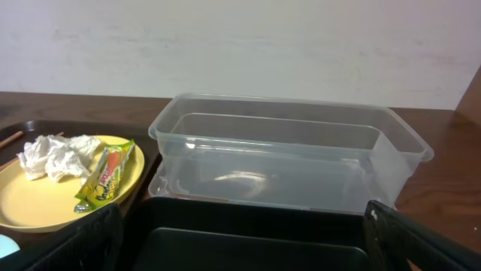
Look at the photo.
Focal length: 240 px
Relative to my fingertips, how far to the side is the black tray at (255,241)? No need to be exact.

right by 2 centimetres

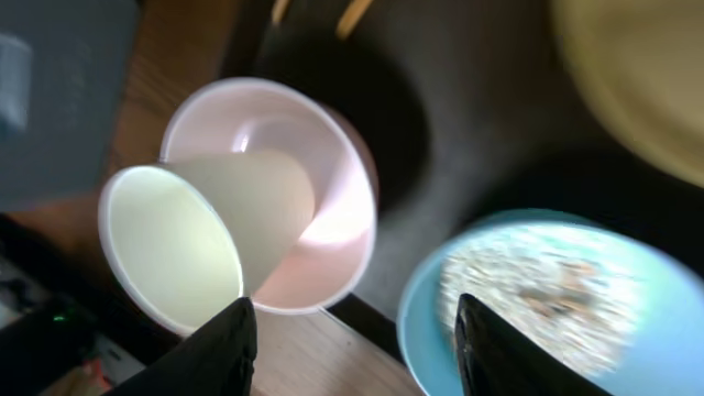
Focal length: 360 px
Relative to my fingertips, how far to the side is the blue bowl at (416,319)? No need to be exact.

right by 3 centimetres

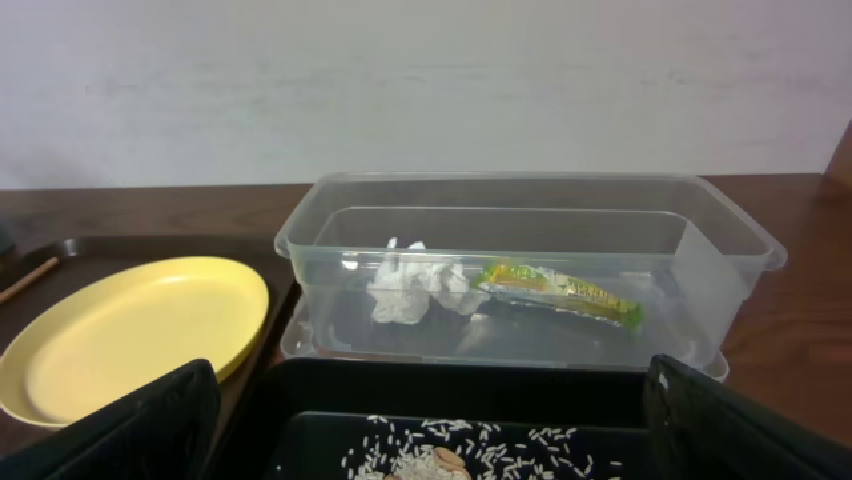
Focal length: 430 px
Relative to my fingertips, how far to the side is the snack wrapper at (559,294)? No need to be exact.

right by 9 centimetres

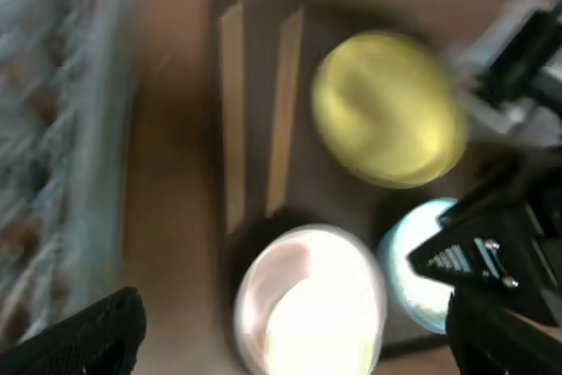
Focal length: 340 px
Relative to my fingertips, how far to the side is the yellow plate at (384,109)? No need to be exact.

right by 11 centimetres

